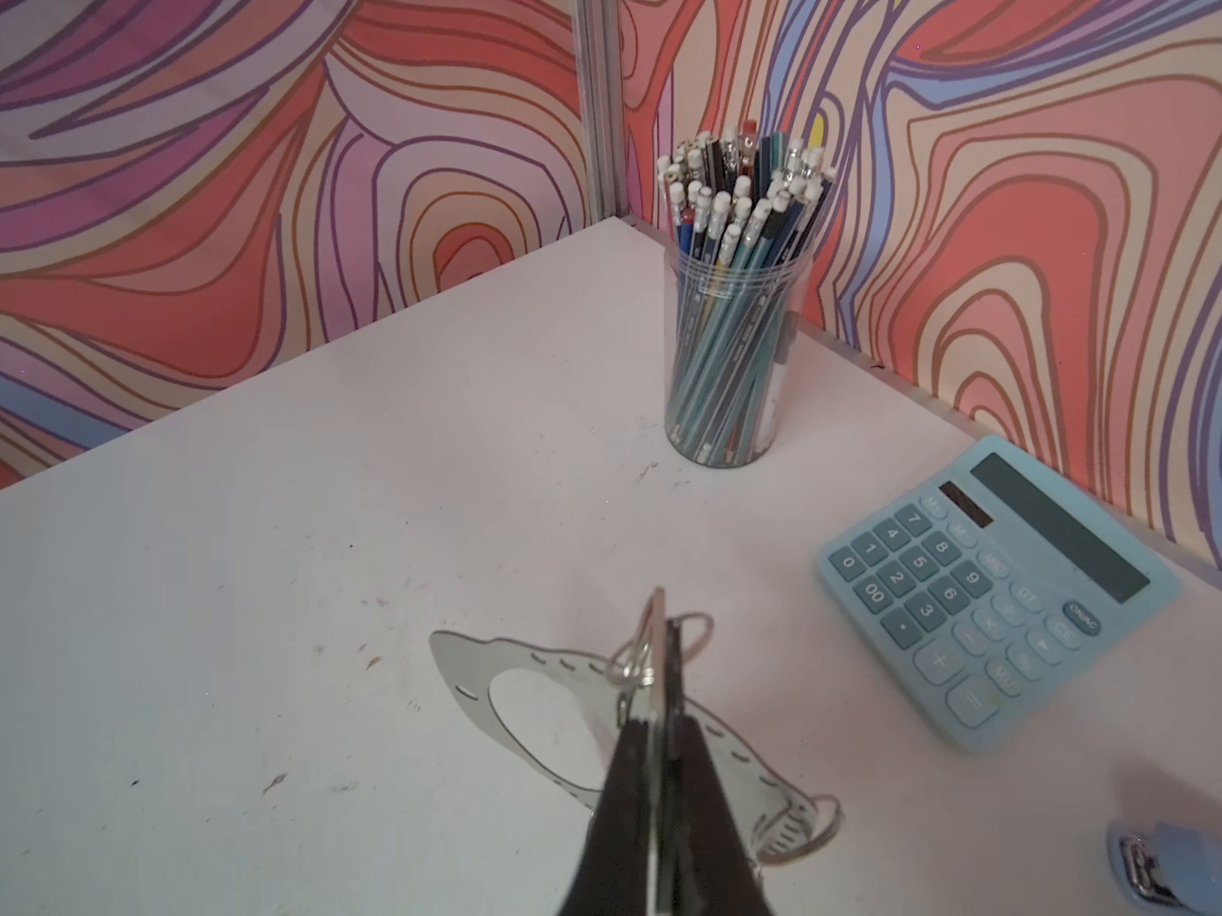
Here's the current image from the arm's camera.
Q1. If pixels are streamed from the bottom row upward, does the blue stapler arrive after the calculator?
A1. no

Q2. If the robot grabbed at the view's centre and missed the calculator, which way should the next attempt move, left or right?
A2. right

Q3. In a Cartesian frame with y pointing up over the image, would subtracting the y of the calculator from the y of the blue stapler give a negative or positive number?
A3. negative

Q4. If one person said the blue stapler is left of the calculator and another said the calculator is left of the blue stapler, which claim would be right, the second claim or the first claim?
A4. the second claim

